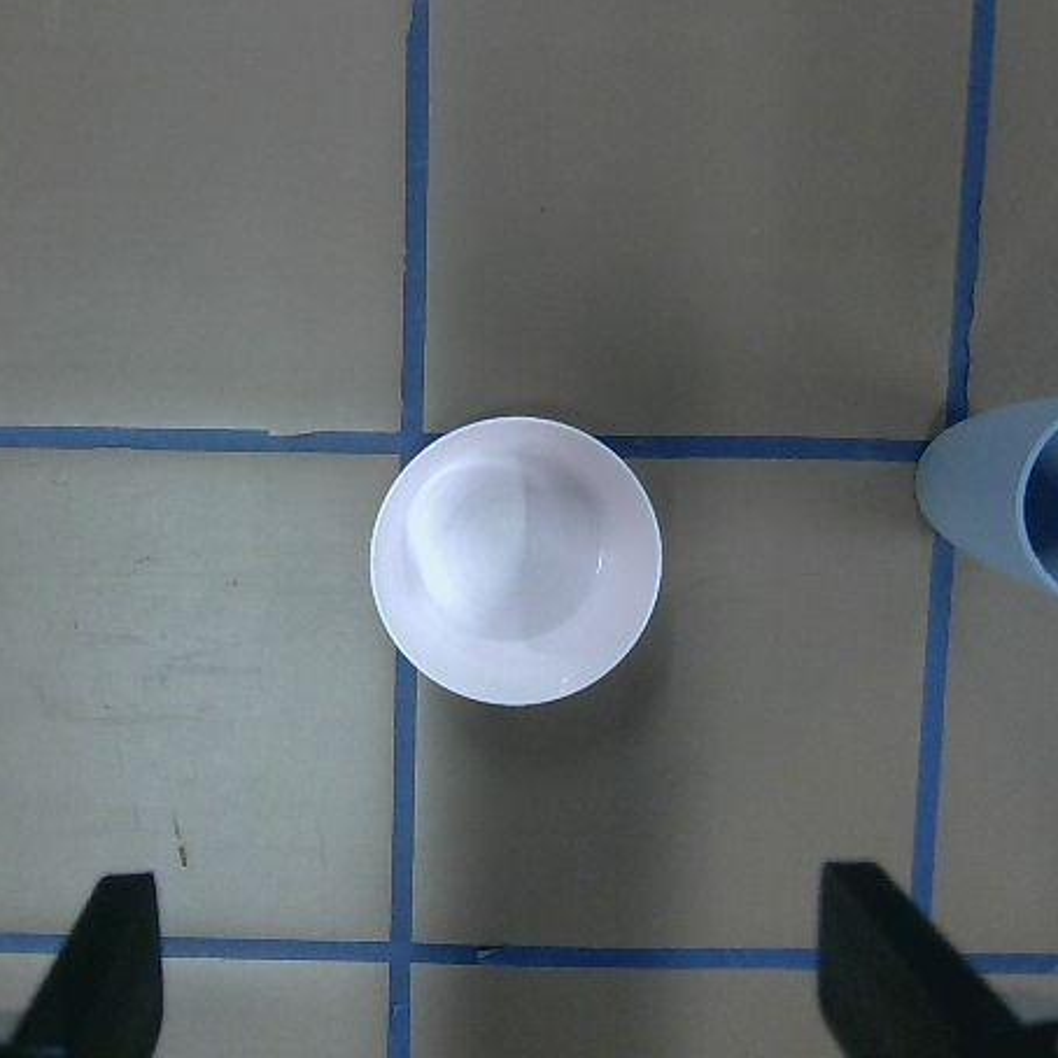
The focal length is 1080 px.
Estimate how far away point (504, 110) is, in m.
0.47
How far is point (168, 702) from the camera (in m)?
0.50
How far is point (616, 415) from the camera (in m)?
0.48
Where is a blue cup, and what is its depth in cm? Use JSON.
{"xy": [1014, 481], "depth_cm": 38.5}
